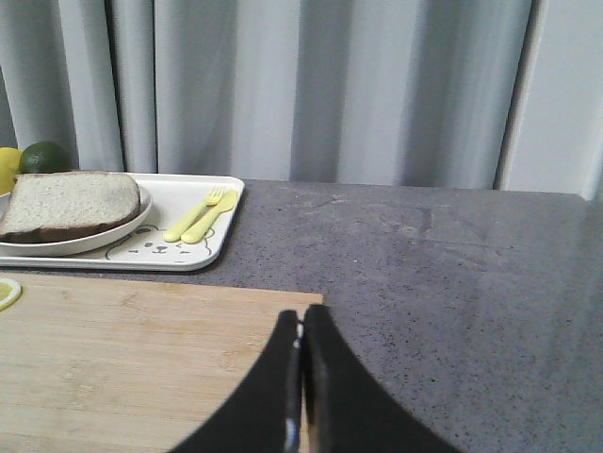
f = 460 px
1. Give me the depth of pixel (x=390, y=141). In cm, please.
around 73.0 centimeters
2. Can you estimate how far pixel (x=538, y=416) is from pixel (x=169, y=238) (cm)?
around 39.9 centimeters
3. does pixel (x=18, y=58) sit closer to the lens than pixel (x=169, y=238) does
nope
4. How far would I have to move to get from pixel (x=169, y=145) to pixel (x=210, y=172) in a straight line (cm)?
around 8.7 centimeters
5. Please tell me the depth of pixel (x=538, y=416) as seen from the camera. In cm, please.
around 32.8 centimeters
